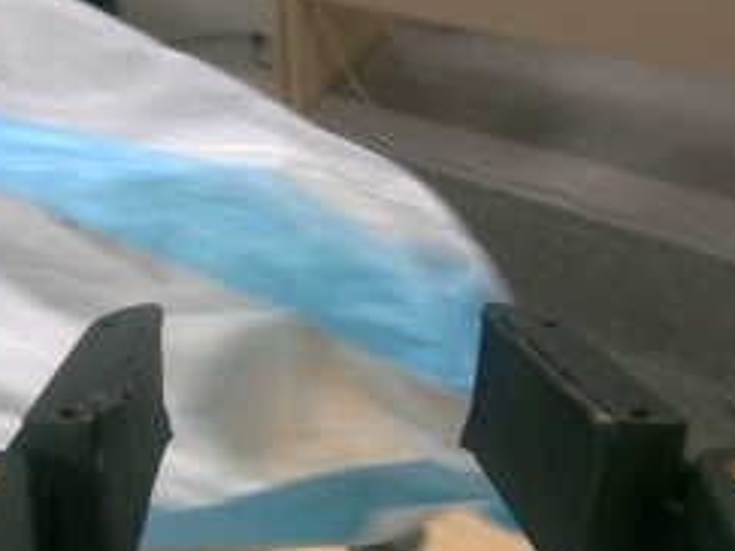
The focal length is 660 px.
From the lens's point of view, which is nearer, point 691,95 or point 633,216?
point 633,216

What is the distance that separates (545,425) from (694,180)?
1.778 meters

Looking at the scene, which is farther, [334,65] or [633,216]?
[334,65]

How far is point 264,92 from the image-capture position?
1879 mm

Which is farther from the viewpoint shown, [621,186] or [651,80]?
[651,80]

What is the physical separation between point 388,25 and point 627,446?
2228 mm

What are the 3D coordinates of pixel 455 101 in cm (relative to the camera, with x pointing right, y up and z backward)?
(23.0, 47.4, -188.4)

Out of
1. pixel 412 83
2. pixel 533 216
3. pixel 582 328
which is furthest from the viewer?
pixel 412 83

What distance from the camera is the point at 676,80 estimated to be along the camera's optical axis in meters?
2.006

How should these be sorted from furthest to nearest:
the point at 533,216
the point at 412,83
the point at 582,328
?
the point at 412,83
the point at 533,216
the point at 582,328

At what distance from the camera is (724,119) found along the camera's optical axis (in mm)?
1873

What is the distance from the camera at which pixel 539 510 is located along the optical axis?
85 mm

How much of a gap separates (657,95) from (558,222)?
2.146 ft

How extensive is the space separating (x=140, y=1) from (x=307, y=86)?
2.934 ft

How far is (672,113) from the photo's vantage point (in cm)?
189.0

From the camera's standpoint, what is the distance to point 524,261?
1.457 meters

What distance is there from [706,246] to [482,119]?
625 mm

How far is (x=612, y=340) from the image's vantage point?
4.315 feet

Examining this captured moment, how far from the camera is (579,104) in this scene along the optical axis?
6.231 ft

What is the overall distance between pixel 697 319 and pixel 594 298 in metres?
0.185

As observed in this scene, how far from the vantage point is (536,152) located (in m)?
1.735

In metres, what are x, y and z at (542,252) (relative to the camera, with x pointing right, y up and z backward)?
(0.363, 0.046, -1.480)

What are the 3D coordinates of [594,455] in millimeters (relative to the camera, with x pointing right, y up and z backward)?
(24, -19, -74)
